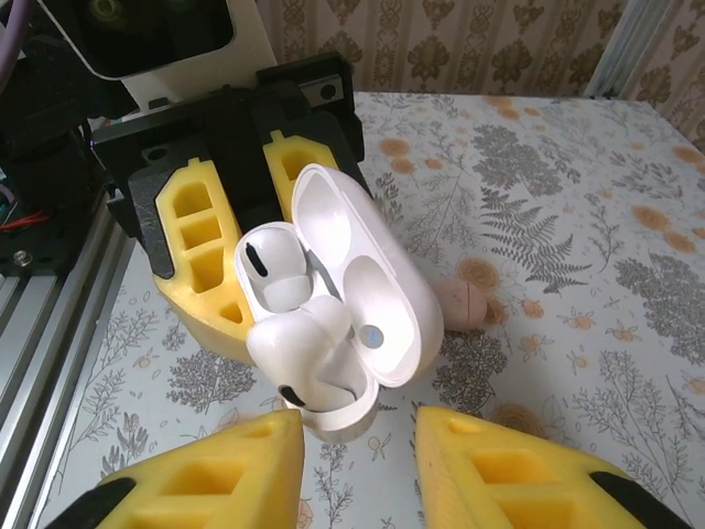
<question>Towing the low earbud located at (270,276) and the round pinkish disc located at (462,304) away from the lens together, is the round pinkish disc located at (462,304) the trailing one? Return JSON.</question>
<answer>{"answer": "no"}</answer>
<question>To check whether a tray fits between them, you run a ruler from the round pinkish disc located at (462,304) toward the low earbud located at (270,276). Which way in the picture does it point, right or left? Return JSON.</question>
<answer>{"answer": "left"}</answer>
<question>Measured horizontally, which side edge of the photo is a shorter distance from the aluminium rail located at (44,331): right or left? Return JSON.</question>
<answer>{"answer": "left"}</answer>
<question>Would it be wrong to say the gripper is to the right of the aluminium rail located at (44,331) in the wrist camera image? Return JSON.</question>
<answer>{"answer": "no"}</answer>
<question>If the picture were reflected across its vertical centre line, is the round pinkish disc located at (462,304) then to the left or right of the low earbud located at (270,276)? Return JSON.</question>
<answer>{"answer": "left"}</answer>
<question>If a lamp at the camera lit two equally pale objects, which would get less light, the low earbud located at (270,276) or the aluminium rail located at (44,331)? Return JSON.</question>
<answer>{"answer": "the aluminium rail"}</answer>
